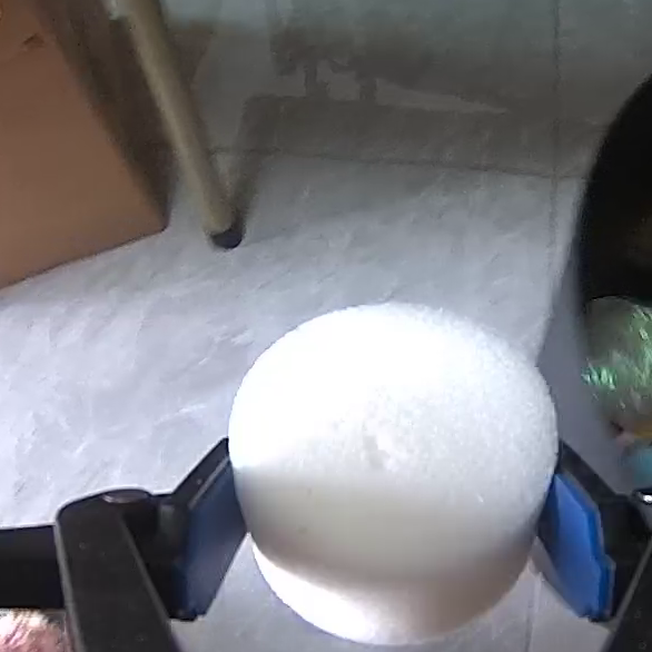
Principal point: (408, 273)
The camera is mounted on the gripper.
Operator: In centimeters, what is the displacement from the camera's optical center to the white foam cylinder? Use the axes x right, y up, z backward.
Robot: -0.1, -2.9, -13.0
